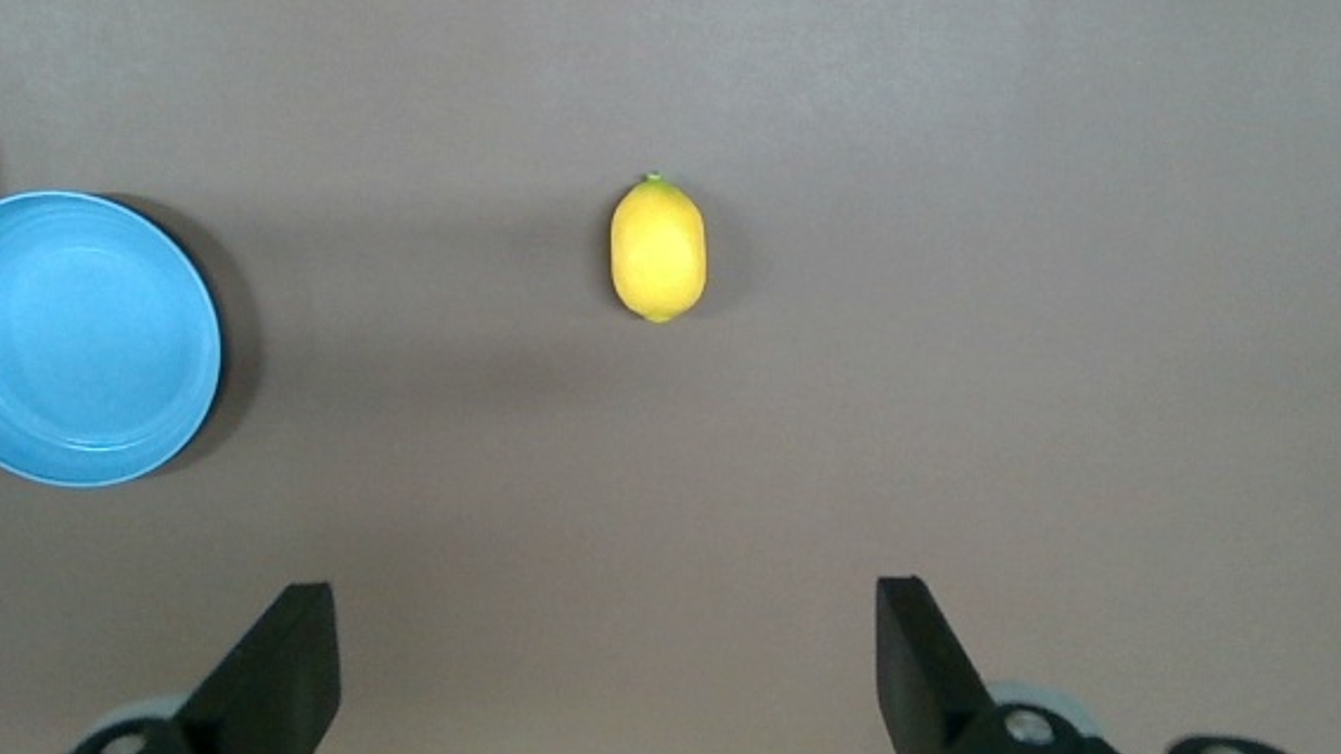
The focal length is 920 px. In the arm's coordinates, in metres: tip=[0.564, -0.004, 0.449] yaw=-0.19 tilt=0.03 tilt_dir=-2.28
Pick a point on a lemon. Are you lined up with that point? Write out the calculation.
Lemon: at (655, 224)
Going straight down, the gripper lands at: (654, 263)
Gap right in the picture ≈ 0.001 m
Gap up in the picture ≈ 0.024 m
Picture right, in the arm's axes = (cos(yaw), sin(yaw)) = (cos(-0.19), sin(-0.19)) = (0.982, -0.189)
Picture up, in the arm's axes = (-sin(yaw), cos(yaw)) = (0.189, 0.982)
Move = gap right × picture right + gap up × picture up = 0.001 × (0.982, -0.189) + 0.024 × (0.189, 0.982) = (0.006, 0.023) m
New position = tip + move = (0.564, -0.004) + (0.006, 0.023) = (0.570, 0.019) m
Length of the move = √(0.006² + 0.023²) = 0.024 m
Lined up (within 0.02 m)? 0.024 ≥ 0.02, so no
